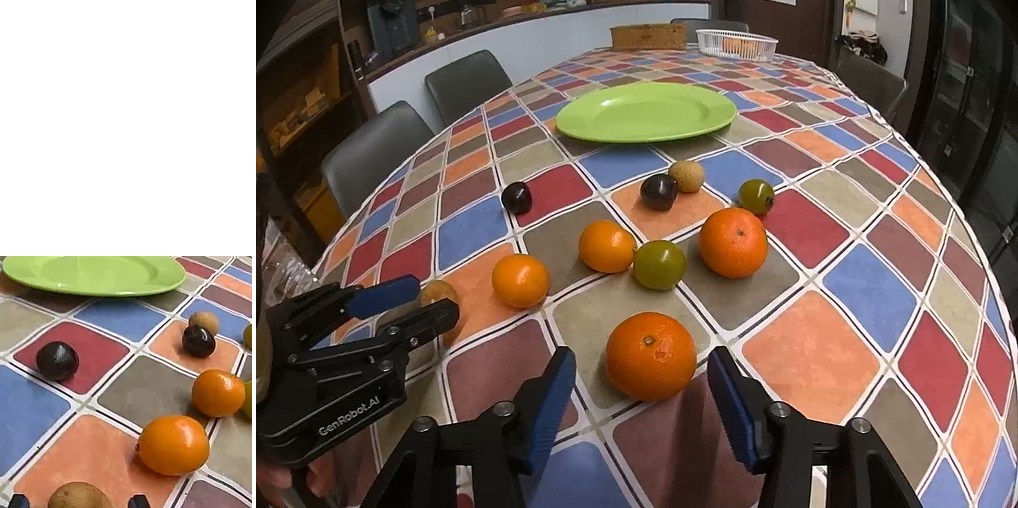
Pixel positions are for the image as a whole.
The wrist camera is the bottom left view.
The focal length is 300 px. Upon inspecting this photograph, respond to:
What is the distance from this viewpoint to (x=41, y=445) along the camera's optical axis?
156 mm

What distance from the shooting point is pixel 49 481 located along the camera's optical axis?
140 millimetres

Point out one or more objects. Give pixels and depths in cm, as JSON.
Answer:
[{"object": "empty lime-green plate", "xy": [94, 265], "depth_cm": 36.5}]

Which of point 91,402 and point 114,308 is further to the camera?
point 114,308

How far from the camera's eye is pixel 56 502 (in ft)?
0.361

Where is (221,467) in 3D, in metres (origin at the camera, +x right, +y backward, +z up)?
(0.057, -0.162, -0.048)

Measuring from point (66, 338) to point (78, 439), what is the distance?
0.339ft

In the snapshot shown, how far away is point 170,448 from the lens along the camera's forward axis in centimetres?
14.0

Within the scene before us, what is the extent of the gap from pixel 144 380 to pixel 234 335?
0.428 feet

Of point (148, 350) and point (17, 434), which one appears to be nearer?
point (17, 434)

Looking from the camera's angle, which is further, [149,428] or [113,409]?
[113,409]

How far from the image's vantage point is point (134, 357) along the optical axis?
0.229 m

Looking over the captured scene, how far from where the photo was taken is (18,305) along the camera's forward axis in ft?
0.897

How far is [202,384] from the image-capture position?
181 millimetres

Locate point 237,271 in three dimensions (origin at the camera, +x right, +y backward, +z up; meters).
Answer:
(0.202, -0.477, 0.200)

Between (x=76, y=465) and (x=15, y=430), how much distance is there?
1.67 inches

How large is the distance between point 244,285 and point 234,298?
0.084m

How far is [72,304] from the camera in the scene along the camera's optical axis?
28.5 centimetres
